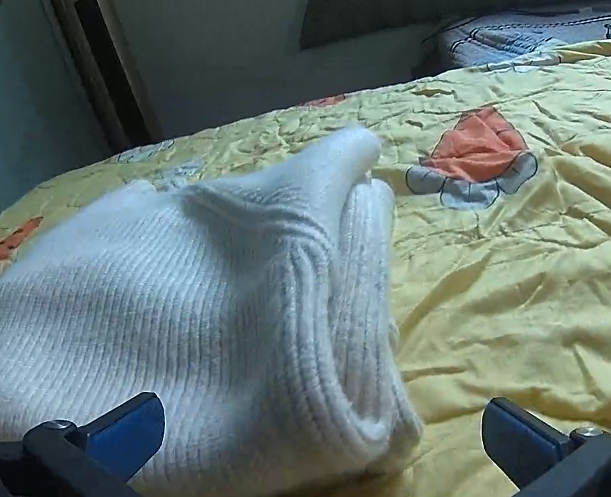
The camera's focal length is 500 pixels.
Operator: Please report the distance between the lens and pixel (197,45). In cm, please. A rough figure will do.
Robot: Around 140 centimetres.
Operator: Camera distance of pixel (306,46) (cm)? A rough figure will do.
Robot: Around 137 centimetres.
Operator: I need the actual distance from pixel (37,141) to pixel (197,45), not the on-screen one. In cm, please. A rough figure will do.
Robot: Around 55 centimetres.
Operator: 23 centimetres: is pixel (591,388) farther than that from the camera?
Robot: No.
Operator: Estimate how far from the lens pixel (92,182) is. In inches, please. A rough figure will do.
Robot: Around 28 inches.
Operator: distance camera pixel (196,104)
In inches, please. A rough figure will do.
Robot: Around 58 inches.
